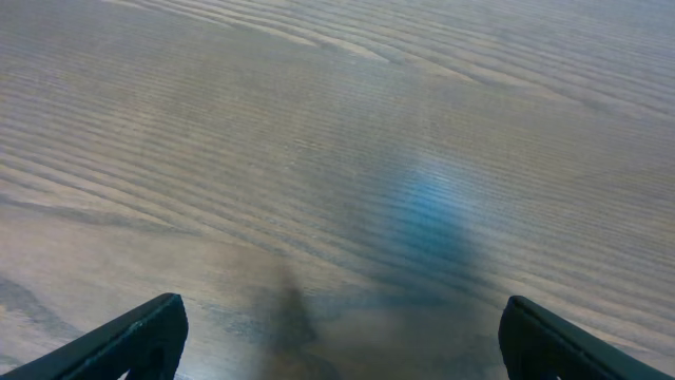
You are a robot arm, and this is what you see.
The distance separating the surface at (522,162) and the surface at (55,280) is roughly 291 mm.
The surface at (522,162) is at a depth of 238 mm.
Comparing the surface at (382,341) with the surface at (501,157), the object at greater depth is the surface at (501,157).
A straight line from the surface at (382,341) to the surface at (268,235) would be 84 mm long.
